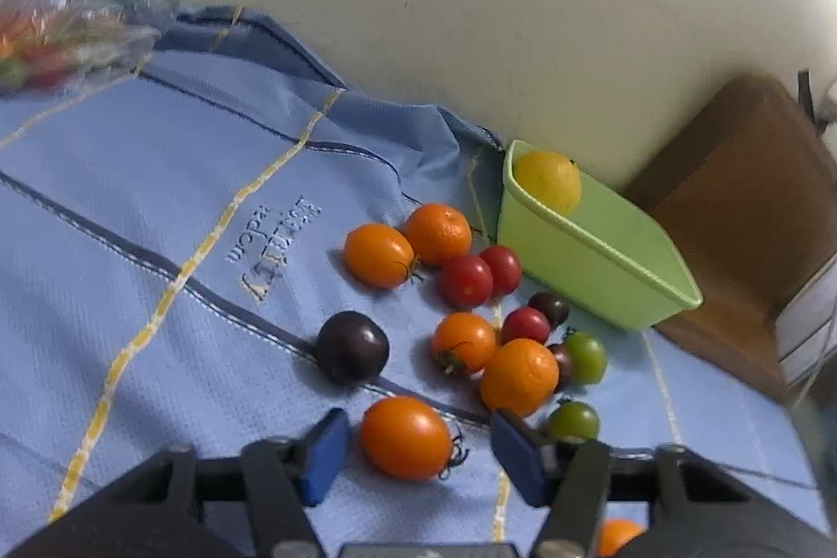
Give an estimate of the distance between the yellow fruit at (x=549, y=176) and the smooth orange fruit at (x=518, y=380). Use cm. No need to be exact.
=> roughly 22 centimeters
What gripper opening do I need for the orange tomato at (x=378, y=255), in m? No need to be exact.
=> roughly 0.04 meters
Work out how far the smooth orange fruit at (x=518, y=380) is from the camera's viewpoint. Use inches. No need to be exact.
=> roughly 7 inches
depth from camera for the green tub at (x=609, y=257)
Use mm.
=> roughly 265 millimeters
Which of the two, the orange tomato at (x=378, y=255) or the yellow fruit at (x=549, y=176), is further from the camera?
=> the yellow fruit
